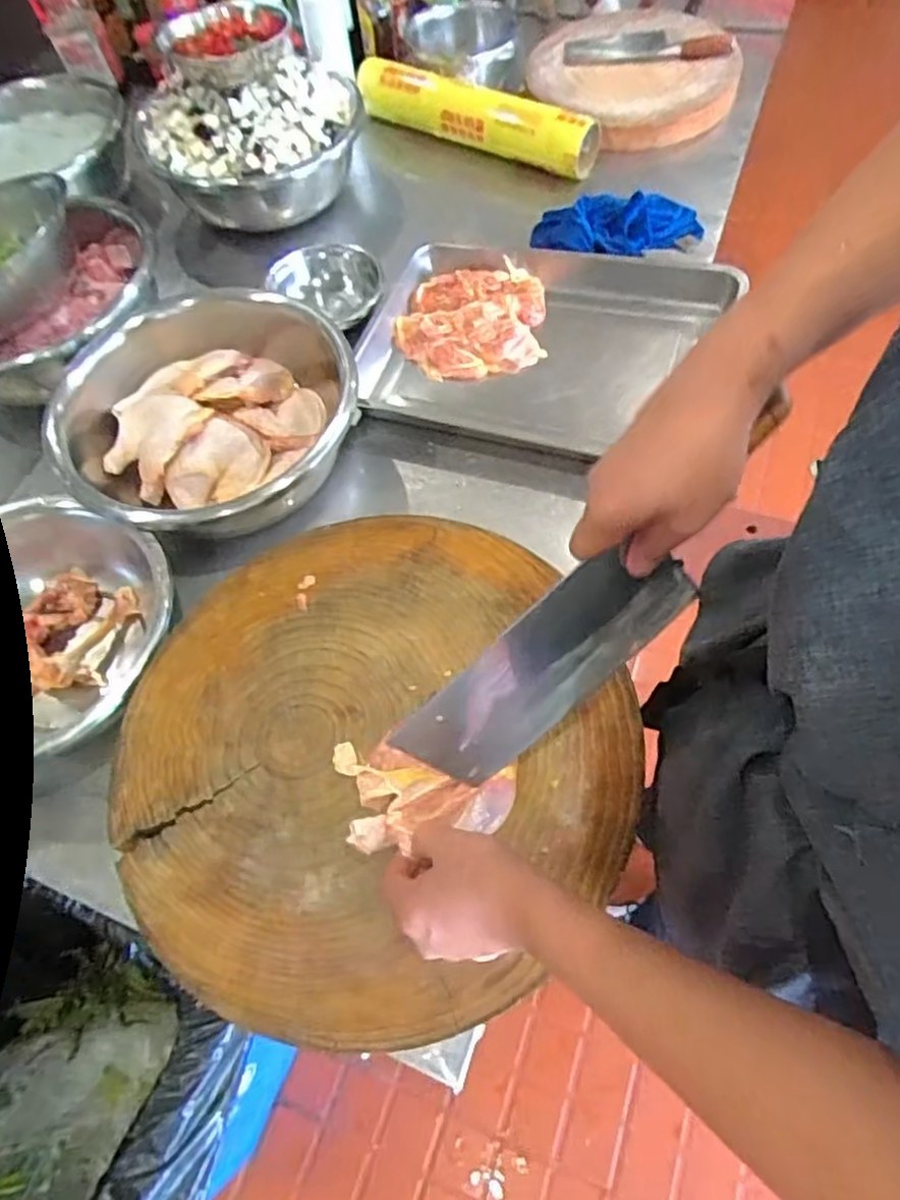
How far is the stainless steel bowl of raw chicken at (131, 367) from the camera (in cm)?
79.9
